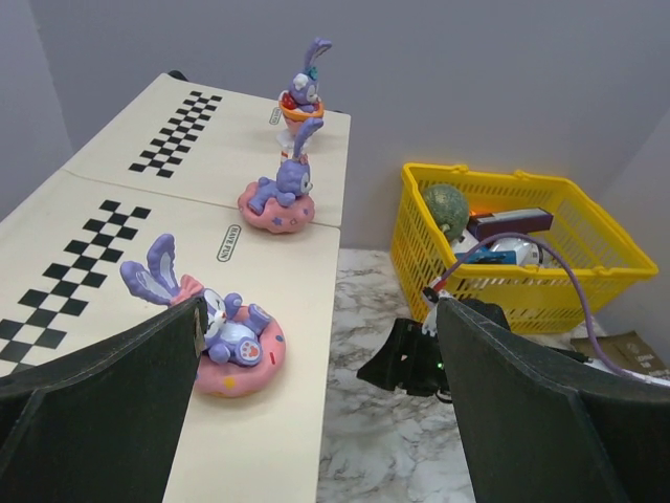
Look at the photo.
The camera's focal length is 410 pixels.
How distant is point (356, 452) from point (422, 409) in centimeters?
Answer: 15.0
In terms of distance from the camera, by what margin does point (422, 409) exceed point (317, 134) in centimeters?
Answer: 25.2
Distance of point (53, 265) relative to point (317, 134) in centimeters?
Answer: 30.2
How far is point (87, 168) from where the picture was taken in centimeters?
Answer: 36.0
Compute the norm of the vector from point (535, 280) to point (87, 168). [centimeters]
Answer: 69.8
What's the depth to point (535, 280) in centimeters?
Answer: 73.3
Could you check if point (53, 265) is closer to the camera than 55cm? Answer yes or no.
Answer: yes
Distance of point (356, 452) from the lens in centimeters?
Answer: 65.2
